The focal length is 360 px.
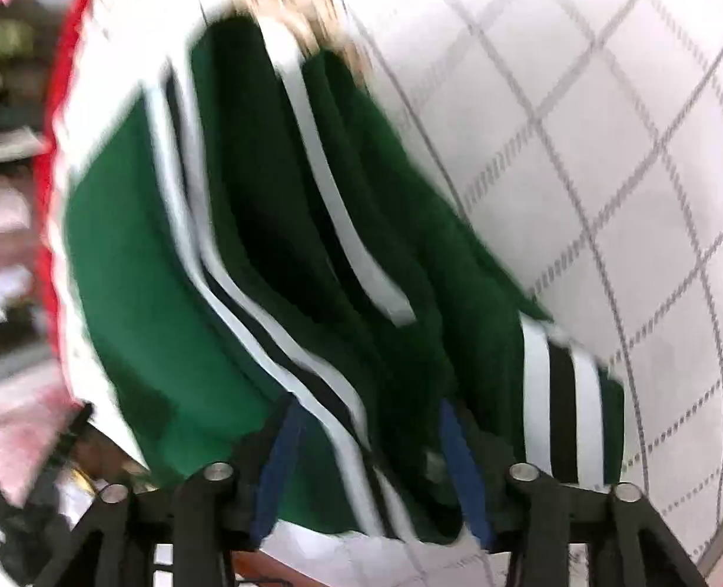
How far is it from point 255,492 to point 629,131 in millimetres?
138

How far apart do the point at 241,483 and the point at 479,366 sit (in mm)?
80

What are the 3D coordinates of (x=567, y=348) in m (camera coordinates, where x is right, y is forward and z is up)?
(0.069, 0.106, -0.018)

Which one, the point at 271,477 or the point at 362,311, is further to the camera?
the point at 362,311

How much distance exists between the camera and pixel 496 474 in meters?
0.072

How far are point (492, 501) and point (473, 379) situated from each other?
52mm

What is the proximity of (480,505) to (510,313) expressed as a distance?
0.064m

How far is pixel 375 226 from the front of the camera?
0.120m

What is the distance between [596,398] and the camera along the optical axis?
0.327 feet

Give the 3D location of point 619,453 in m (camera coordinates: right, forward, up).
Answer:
(0.092, 0.094, -0.057)

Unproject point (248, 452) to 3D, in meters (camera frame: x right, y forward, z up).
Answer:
(-0.029, 0.082, -0.040)

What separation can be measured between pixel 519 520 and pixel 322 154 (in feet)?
0.400

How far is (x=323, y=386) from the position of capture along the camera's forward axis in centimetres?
12.1

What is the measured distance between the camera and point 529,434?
10.1 centimetres

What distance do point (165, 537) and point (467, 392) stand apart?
0.100 metres

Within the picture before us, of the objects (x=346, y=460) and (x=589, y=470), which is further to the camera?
(x=346, y=460)

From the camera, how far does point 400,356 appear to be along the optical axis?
0.122 meters

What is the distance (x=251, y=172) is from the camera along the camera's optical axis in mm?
113

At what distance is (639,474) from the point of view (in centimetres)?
9.0

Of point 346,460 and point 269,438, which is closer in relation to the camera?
point 269,438

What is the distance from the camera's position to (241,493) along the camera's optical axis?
6.9 centimetres
